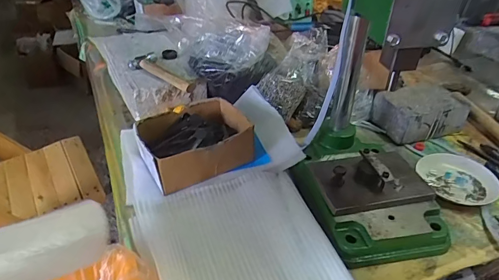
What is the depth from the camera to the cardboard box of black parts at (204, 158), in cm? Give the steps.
Edge pixels: (144, 162), (251, 122)
Actual span parallel to the image plane ≈ 18.1 cm
Apparent span = √((251 − 144)² + (162 − 122)²) = 114 px
Focal length ≈ 370 px
Distance from the camera = focal length × actual span ÷ apparent span = 370 × 18.1 ÷ 114 = 58.7 cm
